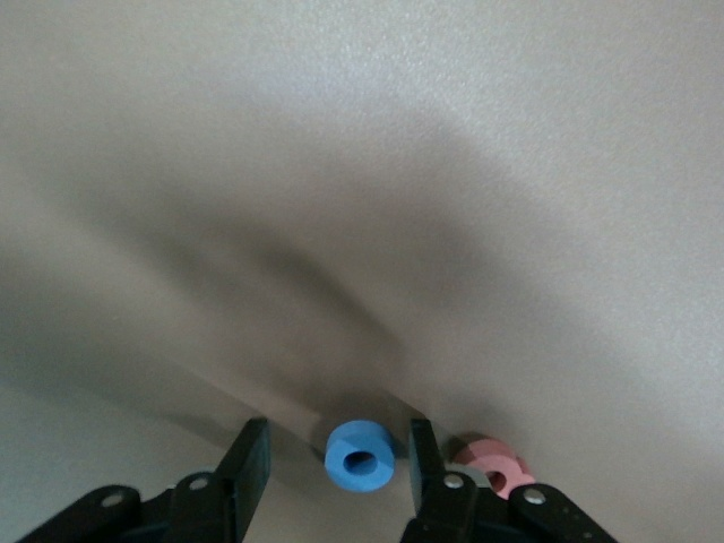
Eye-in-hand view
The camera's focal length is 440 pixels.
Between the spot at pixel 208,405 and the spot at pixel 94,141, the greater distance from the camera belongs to the spot at pixel 208,405.
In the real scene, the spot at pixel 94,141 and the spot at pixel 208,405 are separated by 3.6 in, point to point.
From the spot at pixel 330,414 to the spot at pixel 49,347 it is 3.8 in.
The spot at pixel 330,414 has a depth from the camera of 6.0 in.
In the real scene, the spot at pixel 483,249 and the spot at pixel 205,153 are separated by 3.4 in, point to point.
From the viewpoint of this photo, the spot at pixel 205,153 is 4.9 in away.
